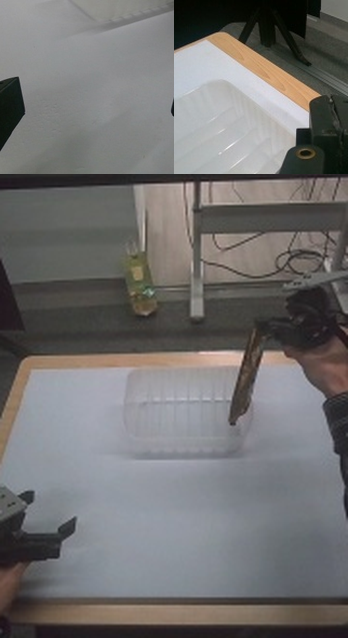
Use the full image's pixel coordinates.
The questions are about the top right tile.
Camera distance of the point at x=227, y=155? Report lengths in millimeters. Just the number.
329
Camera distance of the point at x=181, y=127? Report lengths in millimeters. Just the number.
352
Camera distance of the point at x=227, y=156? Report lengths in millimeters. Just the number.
329
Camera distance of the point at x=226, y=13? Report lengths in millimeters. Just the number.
1461
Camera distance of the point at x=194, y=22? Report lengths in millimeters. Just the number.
1315
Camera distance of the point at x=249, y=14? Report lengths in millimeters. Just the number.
1588
